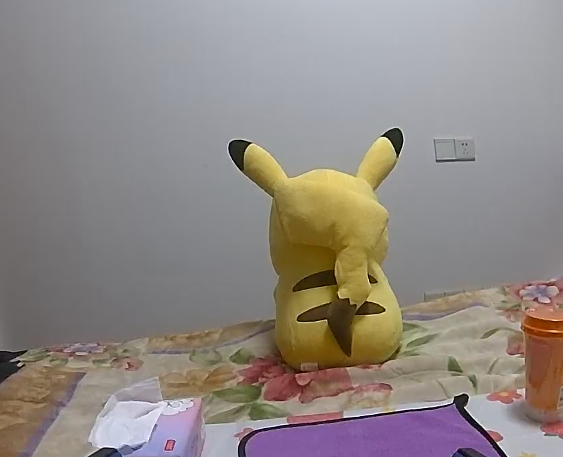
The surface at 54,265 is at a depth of 72.5 in.
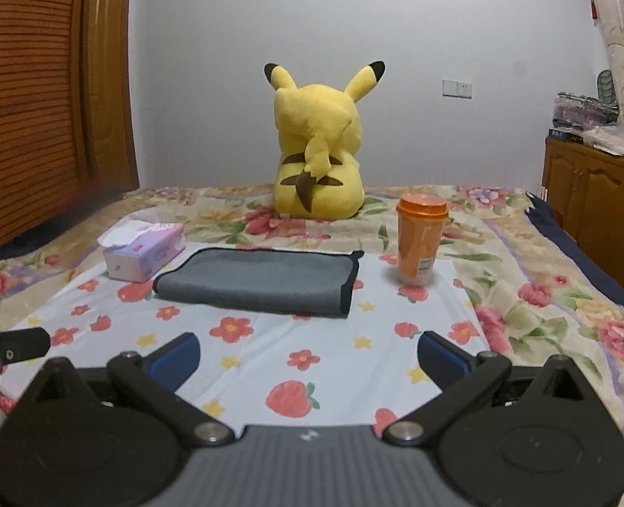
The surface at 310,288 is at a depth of 18.3 in.
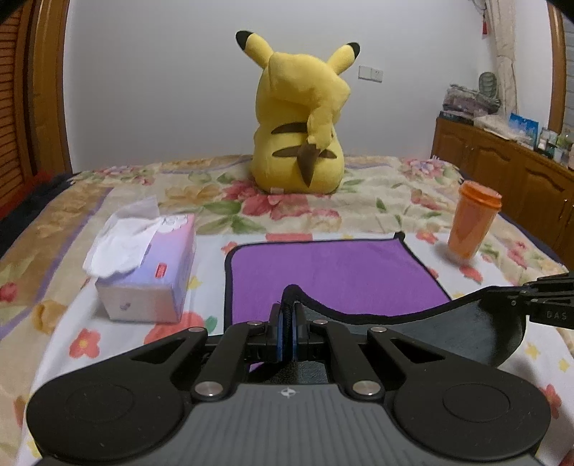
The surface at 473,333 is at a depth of 7.2 in.
